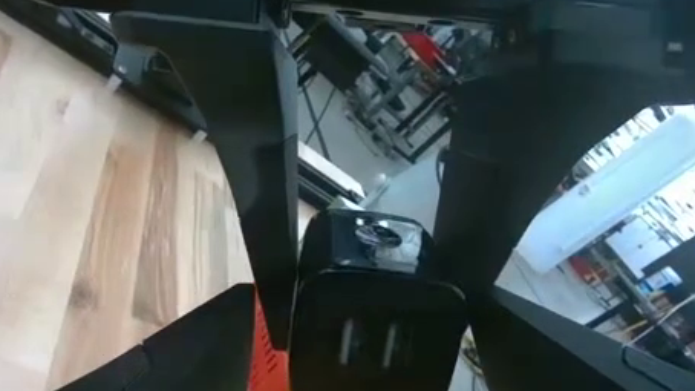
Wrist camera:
Please report the left/right offset of the small black charger block @ 380,315 from the gripper.
right 0.1 centimetres
